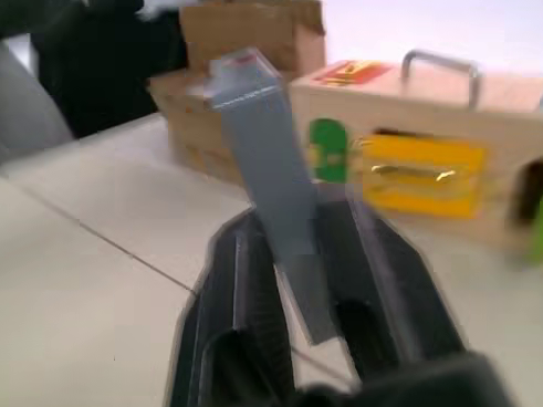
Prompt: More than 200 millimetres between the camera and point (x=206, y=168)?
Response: yep

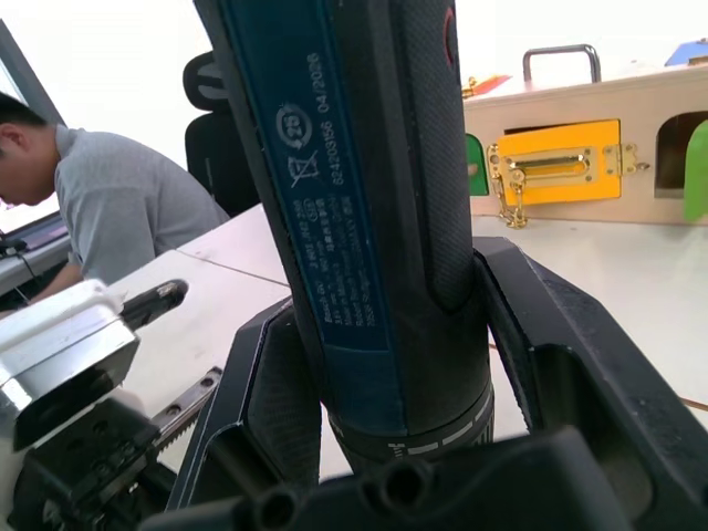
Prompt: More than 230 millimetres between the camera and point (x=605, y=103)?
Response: yep

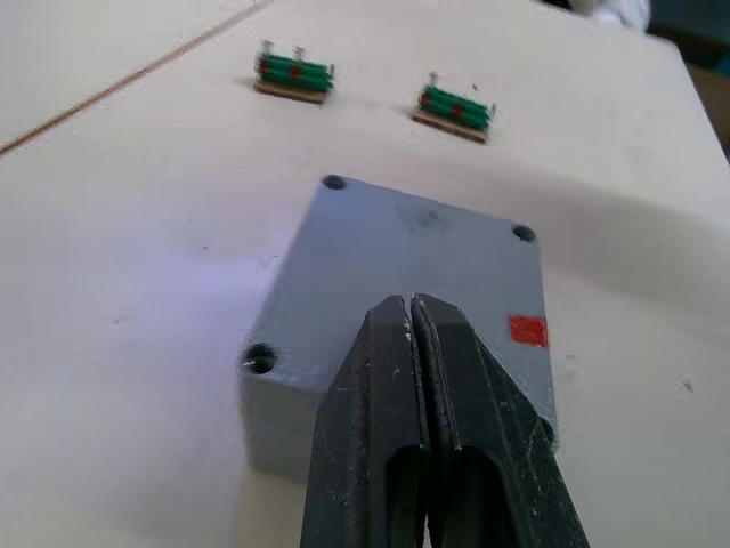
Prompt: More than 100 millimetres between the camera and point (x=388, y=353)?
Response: nope

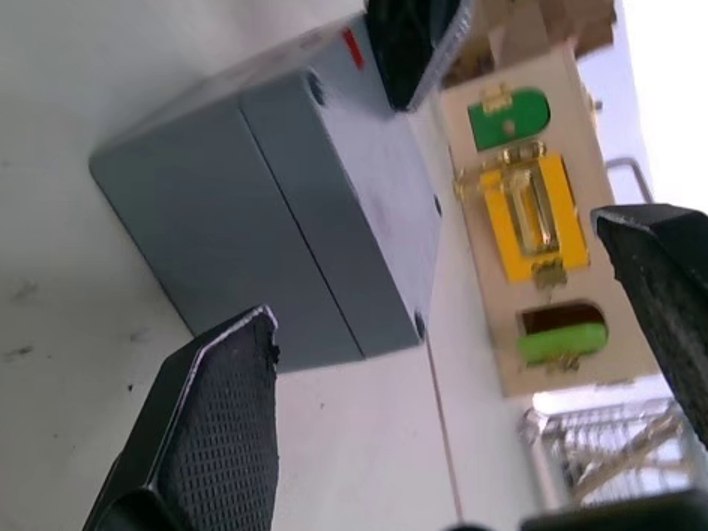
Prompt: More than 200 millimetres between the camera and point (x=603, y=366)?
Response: yep

